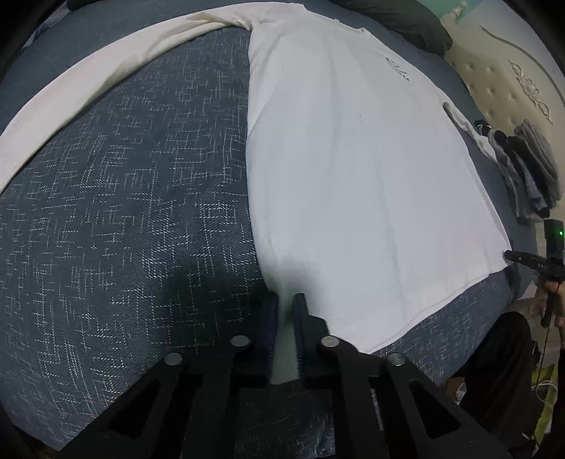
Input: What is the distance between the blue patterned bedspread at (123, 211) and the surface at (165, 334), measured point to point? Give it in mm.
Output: ~86 mm
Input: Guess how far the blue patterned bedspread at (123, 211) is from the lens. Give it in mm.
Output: ~121 mm
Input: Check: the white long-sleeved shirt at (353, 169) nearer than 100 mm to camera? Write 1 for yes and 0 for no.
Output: 0
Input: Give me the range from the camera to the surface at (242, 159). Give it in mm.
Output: ~160 mm
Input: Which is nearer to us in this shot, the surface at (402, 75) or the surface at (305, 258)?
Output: the surface at (305, 258)
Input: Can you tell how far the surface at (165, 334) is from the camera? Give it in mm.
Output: ~110 mm
